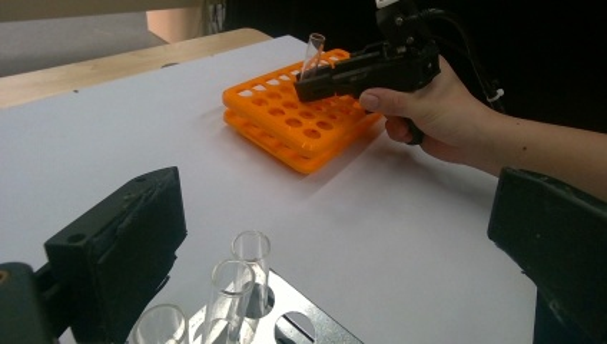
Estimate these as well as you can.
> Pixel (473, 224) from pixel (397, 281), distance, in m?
0.126 metres
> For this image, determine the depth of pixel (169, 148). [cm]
31.5 centimetres
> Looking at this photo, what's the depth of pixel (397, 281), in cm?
25.3 centimetres
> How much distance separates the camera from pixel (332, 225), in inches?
11.2 inches
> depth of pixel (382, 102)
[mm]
288 millimetres
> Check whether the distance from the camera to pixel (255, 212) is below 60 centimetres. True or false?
true
